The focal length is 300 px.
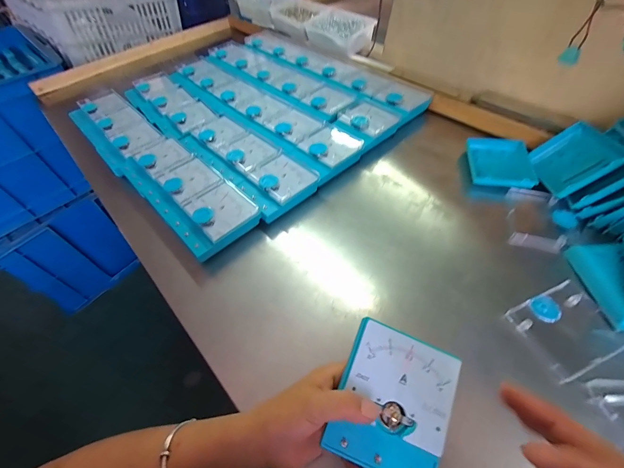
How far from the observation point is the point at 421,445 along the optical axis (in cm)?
24.7

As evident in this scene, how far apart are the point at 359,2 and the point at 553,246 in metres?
1.35

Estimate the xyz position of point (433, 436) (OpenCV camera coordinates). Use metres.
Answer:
(0.103, 0.171, 0.249)

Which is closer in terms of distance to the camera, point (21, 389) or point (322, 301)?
point (322, 301)

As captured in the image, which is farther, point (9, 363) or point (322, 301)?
point (9, 363)

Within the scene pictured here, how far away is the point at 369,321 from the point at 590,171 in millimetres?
429

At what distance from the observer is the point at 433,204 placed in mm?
485

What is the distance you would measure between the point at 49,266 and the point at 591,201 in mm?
1540

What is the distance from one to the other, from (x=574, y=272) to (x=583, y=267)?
1.3cm

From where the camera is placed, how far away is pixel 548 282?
0.38 metres

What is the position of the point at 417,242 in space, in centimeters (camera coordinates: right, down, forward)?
(15.8, 1.3, 44.5)

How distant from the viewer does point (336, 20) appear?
30.45 inches

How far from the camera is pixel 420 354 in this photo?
27.2 cm

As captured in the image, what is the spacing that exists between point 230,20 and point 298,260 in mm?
1058

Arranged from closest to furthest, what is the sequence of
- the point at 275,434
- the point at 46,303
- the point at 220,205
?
the point at 275,434
the point at 220,205
the point at 46,303

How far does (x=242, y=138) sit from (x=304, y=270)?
0.30m

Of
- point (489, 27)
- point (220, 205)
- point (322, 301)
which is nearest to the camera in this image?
point (322, 301)

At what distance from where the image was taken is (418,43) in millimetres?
652

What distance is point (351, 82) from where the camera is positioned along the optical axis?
67.7 cm

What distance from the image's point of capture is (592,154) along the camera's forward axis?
0.45 metres

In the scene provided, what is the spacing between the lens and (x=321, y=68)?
73.8cm

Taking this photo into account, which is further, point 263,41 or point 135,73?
point 135,73

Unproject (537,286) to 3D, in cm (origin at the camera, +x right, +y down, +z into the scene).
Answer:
(28.9, 6.7, 37.8)
